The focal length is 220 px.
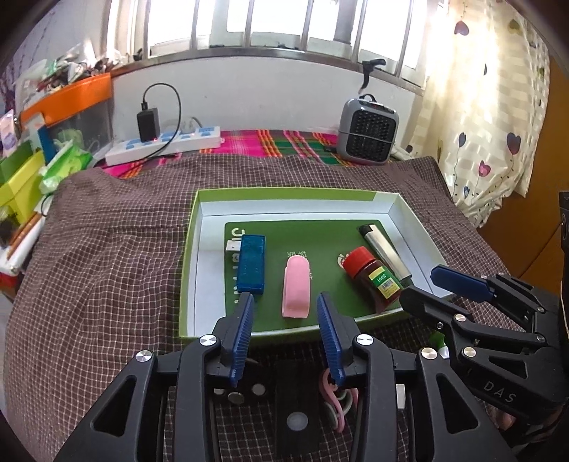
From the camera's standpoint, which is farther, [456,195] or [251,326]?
[456,195]

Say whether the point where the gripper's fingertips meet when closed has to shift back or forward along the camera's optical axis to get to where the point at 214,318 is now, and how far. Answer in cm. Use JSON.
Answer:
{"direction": "forward", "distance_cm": 2.1}

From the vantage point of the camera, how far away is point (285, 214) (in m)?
0.24

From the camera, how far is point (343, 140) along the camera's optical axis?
37.8 cm

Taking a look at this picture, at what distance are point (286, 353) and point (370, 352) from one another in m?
0.09

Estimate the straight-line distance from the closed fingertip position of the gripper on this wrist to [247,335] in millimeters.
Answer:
40

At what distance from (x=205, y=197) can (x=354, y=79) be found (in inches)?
20.37

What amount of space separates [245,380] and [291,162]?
0.948 feet

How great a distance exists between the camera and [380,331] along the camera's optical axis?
16.3cm

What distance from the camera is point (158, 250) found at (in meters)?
0.20

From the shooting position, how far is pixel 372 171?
1.149 feet

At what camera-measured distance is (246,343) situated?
0.297ft

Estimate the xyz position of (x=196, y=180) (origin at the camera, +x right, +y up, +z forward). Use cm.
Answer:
(-11.7, 8.3, 27.0)

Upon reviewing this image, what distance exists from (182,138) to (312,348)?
16.42 inches

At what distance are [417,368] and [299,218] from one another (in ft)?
0.65

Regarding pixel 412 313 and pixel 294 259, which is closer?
pixel 412 313

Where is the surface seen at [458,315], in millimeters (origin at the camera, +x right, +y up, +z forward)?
(97, -41, 88)

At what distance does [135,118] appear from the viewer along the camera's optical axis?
1.431 feet

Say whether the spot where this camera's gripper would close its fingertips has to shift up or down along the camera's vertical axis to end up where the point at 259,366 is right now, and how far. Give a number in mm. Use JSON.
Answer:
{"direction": "down", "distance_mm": 40}

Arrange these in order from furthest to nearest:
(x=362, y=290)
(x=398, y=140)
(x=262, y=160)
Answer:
(x=398, y=140), (x=262, y=160), (x=362, y=290)

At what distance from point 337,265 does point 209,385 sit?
165 mm

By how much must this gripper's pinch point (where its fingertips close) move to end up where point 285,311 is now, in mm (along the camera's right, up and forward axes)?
(1, -14, 18)

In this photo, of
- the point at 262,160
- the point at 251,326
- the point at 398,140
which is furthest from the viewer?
the point at 398,140

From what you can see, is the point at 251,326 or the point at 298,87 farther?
the point at 298,87

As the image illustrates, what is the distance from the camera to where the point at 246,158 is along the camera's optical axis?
0.31 meters

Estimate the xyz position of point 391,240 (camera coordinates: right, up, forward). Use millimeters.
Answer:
(127, 1, 239)

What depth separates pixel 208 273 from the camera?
0.584ft
